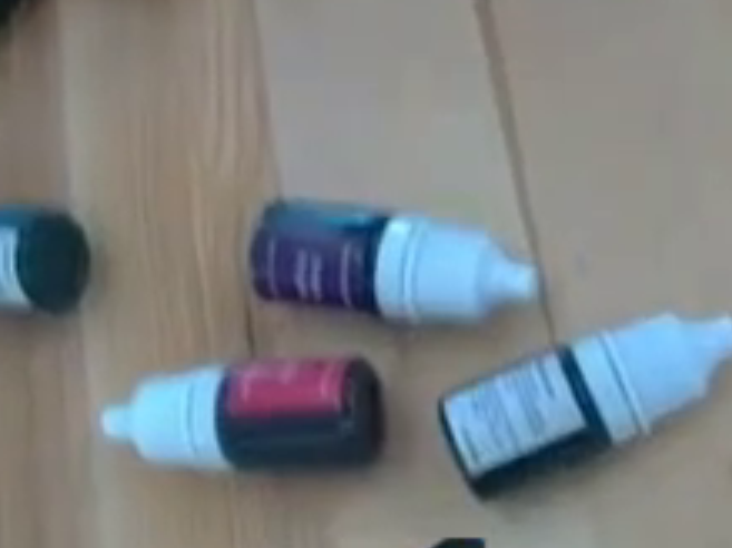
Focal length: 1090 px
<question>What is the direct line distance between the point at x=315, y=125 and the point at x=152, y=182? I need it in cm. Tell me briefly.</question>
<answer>Roughly 3.5 cm in a straight line.</answer>
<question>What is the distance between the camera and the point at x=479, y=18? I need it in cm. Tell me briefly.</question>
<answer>Estimated at 21.5 cm.</answer>
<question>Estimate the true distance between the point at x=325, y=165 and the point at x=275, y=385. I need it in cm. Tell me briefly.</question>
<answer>Around 5.2 cm, point to point.</answer>
